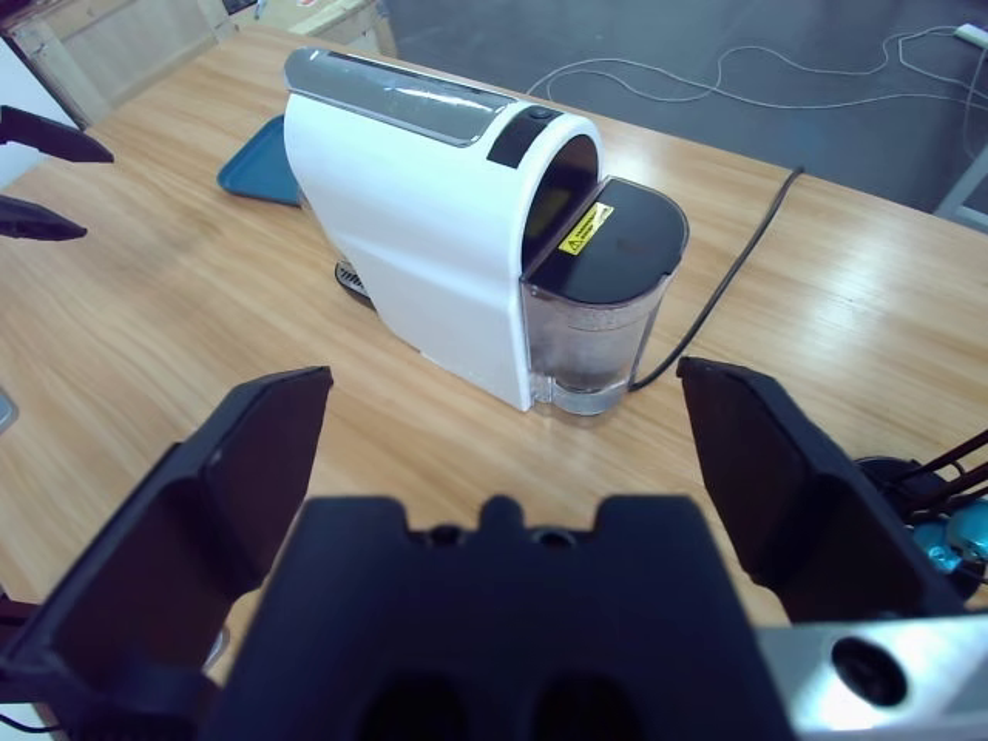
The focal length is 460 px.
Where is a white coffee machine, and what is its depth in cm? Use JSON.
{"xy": [519, 266], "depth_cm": 25.8}
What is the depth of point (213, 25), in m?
1.001
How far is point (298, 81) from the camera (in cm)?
29.1
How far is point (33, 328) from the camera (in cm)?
52.2
